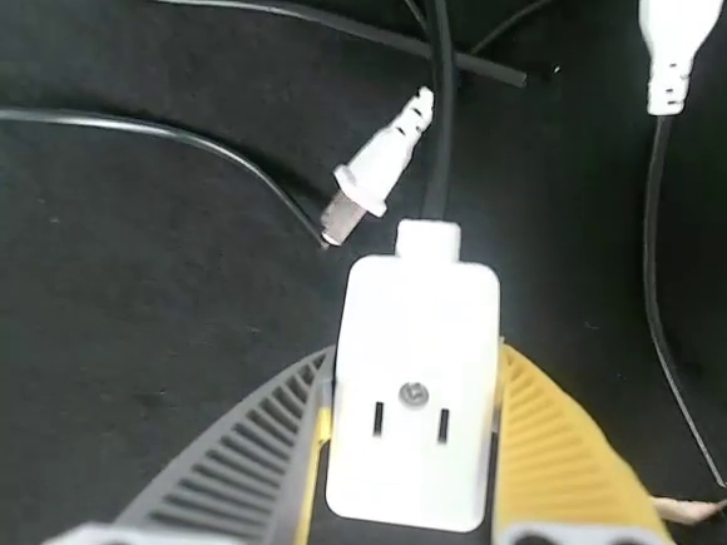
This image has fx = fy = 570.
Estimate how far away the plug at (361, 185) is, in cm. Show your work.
Actual span ~ 4.7 cm
Endpoints: (332, 244), (401, 109)
Apparent span = sqrt((401 - 332)**2 + (244 - 109)**2) = 152 px
Depth = focal length * actual span / apparent span = 570 * 4.7 / 152 = 17.6 cm
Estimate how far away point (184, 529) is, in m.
0.078
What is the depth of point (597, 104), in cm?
17.5
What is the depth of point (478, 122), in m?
0.178
